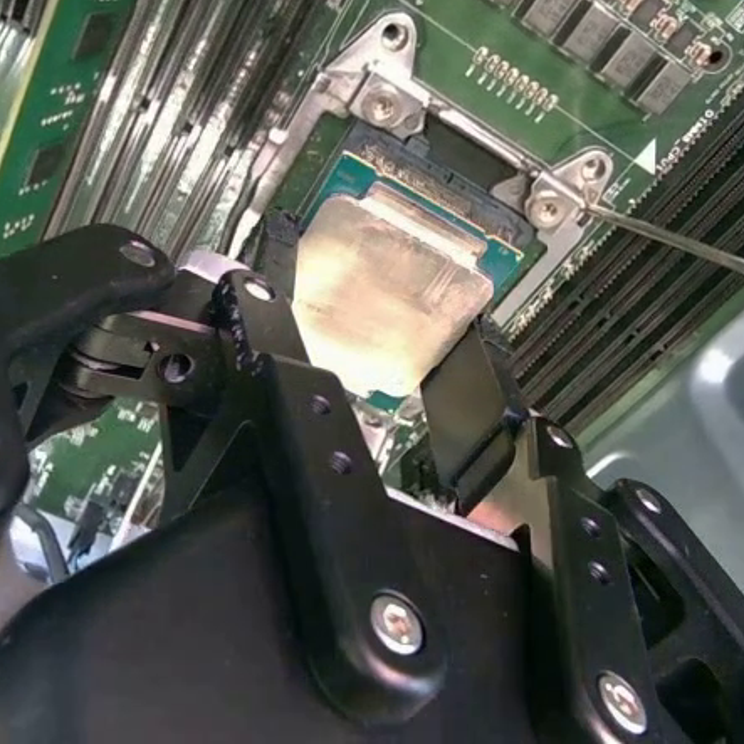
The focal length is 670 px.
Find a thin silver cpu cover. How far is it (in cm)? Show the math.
Location: (390, 282)
Edge pixels: (301, 243), (457, 340)
Size in the image = sqrt((457 - 301)^2 + (340 - 243)^2) = 184 px
Real size ≈ 4.1 cm
Depth = focal length * real size / size in the image = 670 * 4.1 / 184 = 14.9 cm
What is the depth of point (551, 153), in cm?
15.3
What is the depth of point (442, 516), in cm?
9.1
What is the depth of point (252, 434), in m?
0.088
